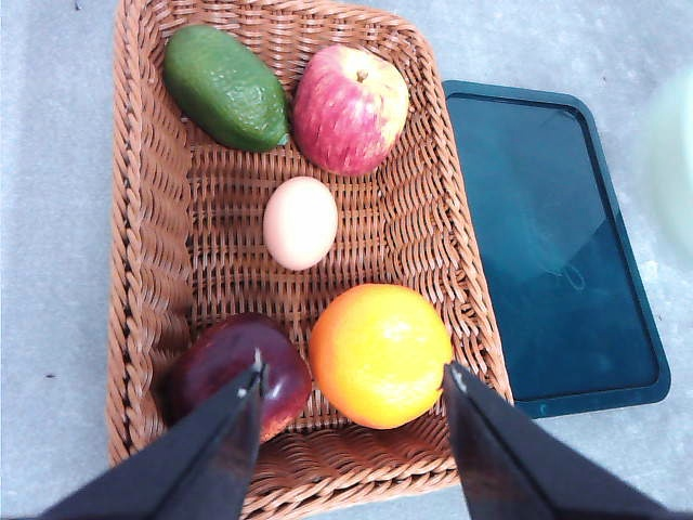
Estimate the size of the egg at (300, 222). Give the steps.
Real span ≈ 5.6 cm
Opposite edges: (300, 177), (300, 269)
Apparent span = 269 - 177 = 92 px
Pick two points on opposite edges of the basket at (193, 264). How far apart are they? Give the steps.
Real span ≈ 19.9 cm
Opposite edges: (114, 232), (460, 175)
Apparent span = √((460 - 114)² + (232 - 175)²) = 351 px
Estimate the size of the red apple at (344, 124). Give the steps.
Real span ≈ 7.7 cm
Opposite edges: (329, 170), (369, 52)
Apparent span = √((369 - 329)² + (170 - 52)²) = 125 px
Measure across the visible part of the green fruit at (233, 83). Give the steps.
Real span ≈ 5.3 cm
Opposite edges: (197, 123), (257, 58)
Apparent span = √((257 - 197)² + (123 - 58)²) = 88 px
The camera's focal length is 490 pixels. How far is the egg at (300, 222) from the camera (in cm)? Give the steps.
Depth = focal length × real span / apparent span = 490 × 5.6 / 92 = 29.8 cm
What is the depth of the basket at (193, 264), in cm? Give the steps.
Depth = focal length × real span / apparent span = 490 × 19.9 / 351 = 27.8 cm
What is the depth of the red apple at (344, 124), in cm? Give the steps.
Depth = focal length × real span / apparent span = 490 × 7.7 / 125 = 30.2 cm
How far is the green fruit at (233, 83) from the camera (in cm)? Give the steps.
Depth = focal length × real span / apparent span = 490 × 5.3 / 88 = 29.5 cm
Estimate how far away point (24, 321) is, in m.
0.27
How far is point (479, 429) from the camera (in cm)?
9.7
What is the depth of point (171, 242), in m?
0.27
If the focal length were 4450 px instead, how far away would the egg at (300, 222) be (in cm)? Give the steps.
Depth = focal length × real span / apparent span = 4450 × 5.6 / 92 = 270.9 cm
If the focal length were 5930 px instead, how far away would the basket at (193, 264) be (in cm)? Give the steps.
Depth = focal length × real span / apparent span = 5930 × 19.9 / 351 = 336.2 cm
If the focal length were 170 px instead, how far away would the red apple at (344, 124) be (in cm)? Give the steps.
Depth = focal length × real span / apparent span = 170 × 7.7 / 125 = 10.5 cm
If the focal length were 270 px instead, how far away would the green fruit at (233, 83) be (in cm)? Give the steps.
Depth = focal length × real span / apparent span = 270 × 5.3 / 88 = 16.3 cm
